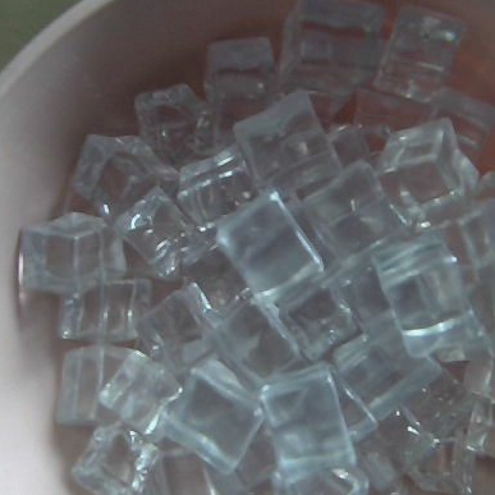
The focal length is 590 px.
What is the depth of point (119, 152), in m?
0.188
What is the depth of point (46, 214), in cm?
18.4
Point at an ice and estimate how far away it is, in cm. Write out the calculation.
Pixel: (215, 417)
Endpoints: (182, 392), (251, 438)
Size in the image = √((251 - 182)² + (438 - 392)²) = 83 px
Real size ≈ 2.5 cm
Depth = focal length · real size / size in the image = 590 · 2.5 / 83 = 17.8 cm
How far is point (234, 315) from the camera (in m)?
0.185
